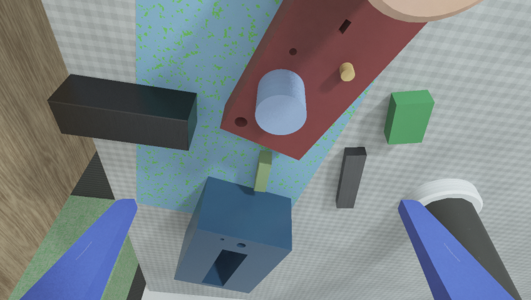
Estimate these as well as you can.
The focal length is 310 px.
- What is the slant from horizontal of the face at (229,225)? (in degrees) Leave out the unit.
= 90
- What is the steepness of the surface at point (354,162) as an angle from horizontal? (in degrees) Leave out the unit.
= 0
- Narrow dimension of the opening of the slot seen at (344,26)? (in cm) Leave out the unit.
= 0.5
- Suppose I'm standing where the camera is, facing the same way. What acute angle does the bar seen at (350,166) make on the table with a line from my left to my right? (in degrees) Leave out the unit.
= 87
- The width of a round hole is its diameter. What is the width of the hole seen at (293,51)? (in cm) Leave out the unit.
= 0.6
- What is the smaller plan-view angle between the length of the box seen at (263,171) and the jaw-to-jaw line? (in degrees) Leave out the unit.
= 81
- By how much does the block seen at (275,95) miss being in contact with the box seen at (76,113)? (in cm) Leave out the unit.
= 2.8
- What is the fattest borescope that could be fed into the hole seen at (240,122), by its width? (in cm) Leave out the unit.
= 1.2
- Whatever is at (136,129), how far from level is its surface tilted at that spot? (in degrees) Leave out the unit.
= 0
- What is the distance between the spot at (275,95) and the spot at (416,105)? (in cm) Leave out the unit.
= 14.4
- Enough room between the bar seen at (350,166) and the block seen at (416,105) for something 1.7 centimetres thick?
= Yes
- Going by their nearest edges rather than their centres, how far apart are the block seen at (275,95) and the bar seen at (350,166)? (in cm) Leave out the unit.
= 5.4
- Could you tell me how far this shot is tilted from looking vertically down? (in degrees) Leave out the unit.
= 46
